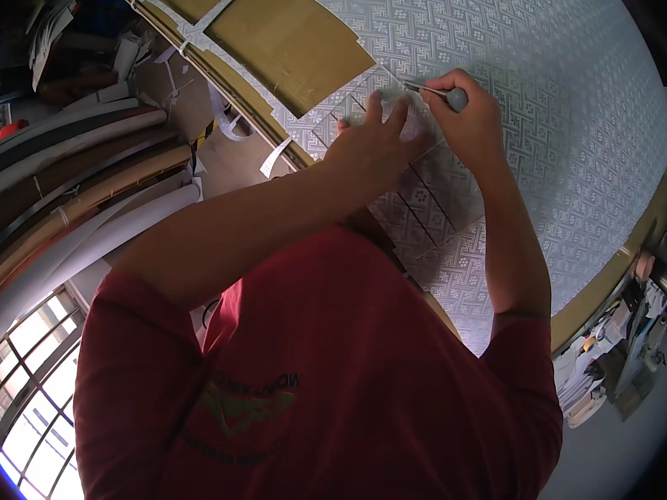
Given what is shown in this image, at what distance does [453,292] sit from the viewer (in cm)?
41.6

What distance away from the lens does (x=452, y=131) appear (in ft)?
0.78

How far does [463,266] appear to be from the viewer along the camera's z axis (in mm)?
392

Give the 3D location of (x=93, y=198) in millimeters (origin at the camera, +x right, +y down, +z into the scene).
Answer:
(-1084, -227, 753)

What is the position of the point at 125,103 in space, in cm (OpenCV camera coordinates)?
(-141.1, -99.5, 108.2)

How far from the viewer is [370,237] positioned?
38.8cm

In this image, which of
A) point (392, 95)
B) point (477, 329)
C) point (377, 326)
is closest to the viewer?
point (377, 326)

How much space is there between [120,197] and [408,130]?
3.932 ft

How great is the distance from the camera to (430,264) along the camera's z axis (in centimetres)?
39.8

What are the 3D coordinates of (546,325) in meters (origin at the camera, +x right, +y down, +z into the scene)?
(0.285, 0.103, 0.241)

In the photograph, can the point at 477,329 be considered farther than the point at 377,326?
Yes

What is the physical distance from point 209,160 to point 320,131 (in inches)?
47.32

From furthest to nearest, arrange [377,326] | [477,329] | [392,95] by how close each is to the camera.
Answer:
1. [477,329]
2. [392,95]
3. [377,326]

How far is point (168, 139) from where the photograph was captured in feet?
3.88

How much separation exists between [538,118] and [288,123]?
406 millimetres

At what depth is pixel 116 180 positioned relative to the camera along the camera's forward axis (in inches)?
34.56

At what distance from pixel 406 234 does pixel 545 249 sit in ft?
0.95

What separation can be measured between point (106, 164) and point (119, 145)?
191 mm

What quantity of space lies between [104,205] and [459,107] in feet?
4.19

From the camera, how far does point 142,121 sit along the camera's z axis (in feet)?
3.76

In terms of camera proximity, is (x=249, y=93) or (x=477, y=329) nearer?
(x=249, y=93)

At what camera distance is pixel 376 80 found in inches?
11.49
